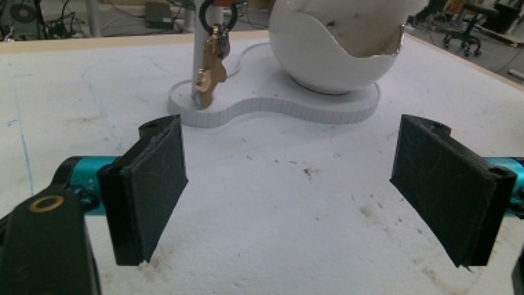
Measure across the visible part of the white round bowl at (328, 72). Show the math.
Real span: about 12.3 cm
Edge pixels: (274, 9), (383, 74)
Apparent span = sqrt((383 - 274)^2 + (74 - 9)^2) = 127 px
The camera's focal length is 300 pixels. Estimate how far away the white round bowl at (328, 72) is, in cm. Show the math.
Distance from the camera = focal length * real span / apparent span = 300 * 12.3 / 127 = 29.1 cm
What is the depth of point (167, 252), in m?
0.163
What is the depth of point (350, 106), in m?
0.311
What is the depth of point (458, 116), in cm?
37.6
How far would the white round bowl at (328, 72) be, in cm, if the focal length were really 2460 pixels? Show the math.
Distance from the camera = focal length * real span / apparent span = 2460 * 12.3 / 127 = 238.3 cm
